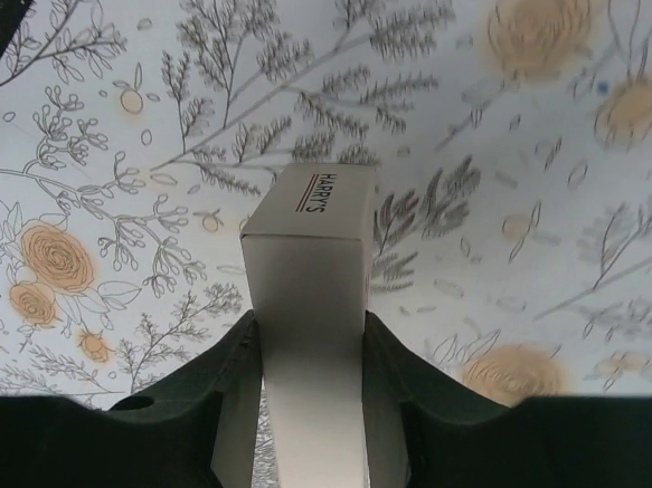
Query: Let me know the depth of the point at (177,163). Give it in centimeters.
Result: approx. 17 centimeters
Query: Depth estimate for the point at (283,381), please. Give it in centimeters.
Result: approx. 14 centimeters
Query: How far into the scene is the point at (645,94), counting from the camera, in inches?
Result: approx. 5 inches
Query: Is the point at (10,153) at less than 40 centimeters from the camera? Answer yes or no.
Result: yes
